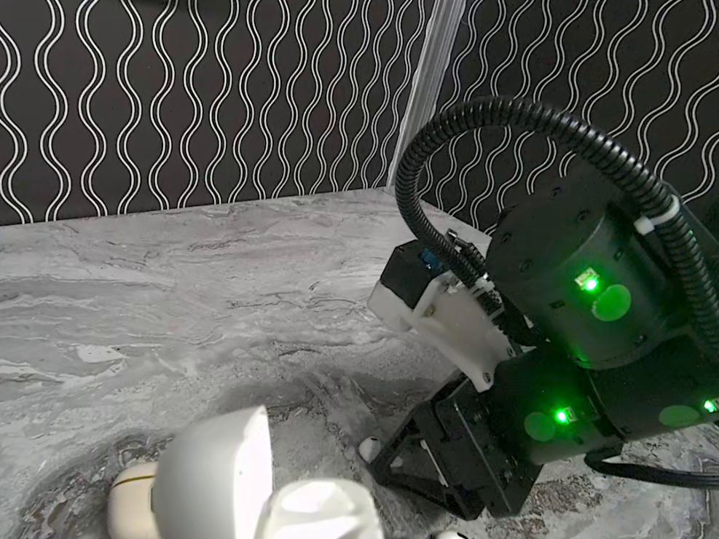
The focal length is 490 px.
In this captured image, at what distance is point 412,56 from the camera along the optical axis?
896mm

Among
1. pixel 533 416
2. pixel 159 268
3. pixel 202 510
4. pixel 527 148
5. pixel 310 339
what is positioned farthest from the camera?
pixel 527 148

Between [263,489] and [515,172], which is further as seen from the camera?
[515,172]

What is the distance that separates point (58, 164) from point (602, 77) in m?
0.738

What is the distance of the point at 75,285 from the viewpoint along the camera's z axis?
0.429m

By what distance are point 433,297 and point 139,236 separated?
0.387 meters

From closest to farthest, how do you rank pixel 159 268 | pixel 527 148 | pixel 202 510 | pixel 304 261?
1. pixel 202 510
2. pixel 159 268
3. pixel 304 261
4. pixel 527 148

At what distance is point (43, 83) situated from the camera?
498 millimetres

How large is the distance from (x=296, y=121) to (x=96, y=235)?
0.361 m

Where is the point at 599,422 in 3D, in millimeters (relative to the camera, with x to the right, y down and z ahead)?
(115, 69, 239)

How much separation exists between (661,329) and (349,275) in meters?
0.409

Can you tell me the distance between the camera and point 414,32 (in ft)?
2.874

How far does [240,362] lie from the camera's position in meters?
0.399

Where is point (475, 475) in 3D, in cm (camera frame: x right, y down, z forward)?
(6.1, 10.4, 26.2)

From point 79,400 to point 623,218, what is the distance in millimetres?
336

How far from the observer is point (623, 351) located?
20.3 centimetres

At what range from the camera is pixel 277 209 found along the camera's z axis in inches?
27.80

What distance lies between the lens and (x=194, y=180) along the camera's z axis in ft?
2.209

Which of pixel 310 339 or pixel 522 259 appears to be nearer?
pixel 522 259

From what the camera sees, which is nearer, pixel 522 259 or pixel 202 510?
pixel 202 510

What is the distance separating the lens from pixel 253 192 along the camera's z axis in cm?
75.9

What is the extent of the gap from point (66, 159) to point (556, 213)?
539mm

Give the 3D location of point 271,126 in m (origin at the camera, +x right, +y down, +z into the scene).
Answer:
(-0.134, -0.199, 0.732)
